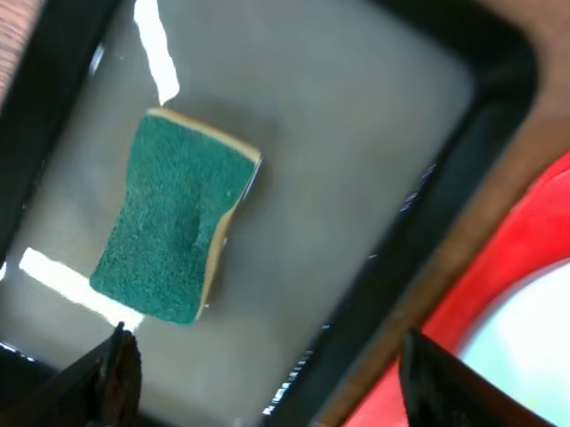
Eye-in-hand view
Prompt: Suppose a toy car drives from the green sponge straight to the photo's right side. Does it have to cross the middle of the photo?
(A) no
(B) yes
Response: (B)

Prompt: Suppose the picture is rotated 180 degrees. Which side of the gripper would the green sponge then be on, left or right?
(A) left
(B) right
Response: (B)

